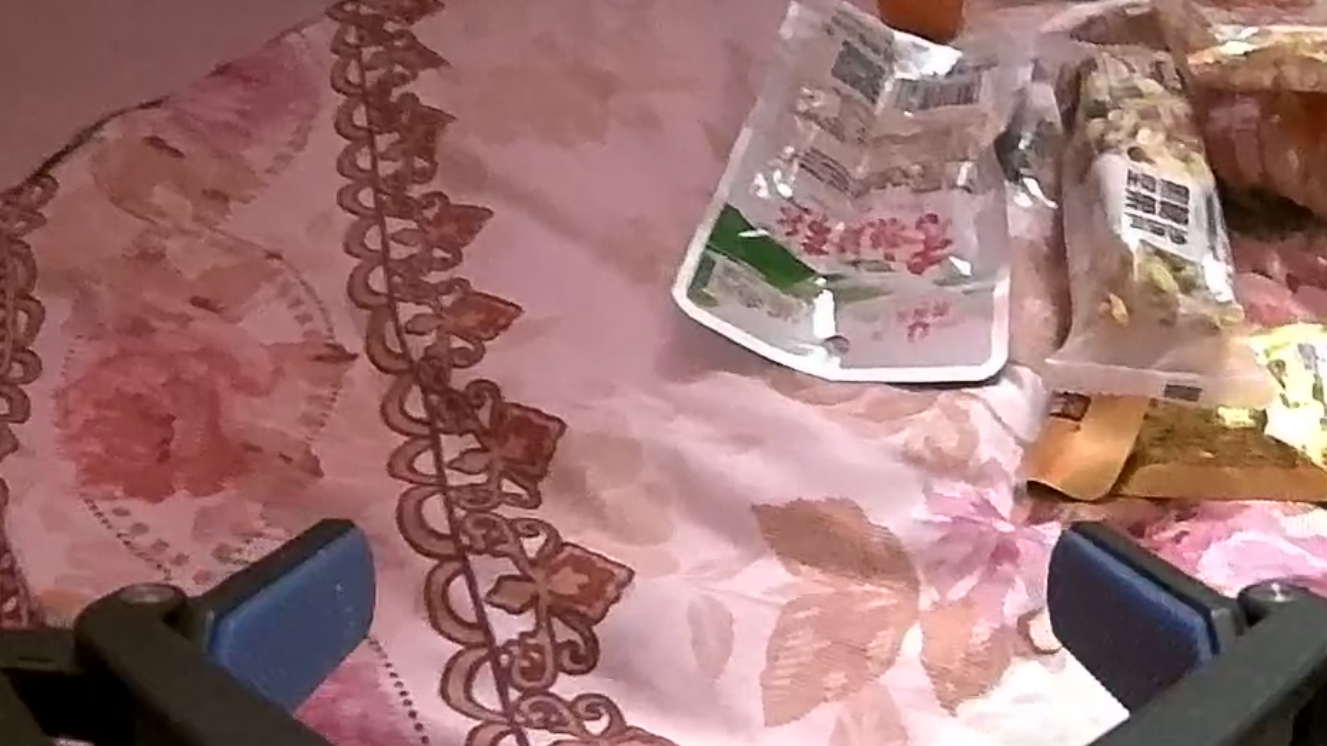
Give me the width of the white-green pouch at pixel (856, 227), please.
0.089 m.
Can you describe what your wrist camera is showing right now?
My open gripper, with a blue pad on each jaw, is over a pink floral cloth with a brown scrollwork border. Several packages are grouped at the upper right, including a clear pouch with green and red printing, a clear packet with food-like pieces inside, and a gold-coloured packet. The left side of the cloth has no objects on it, only printed flowers and patterns.
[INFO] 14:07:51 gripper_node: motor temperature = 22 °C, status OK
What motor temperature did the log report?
22 °C
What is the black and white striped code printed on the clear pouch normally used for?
Scanning to identify the product
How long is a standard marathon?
About 42.2 kilometres
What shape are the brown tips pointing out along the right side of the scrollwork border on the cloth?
Roughly diamond-shaped
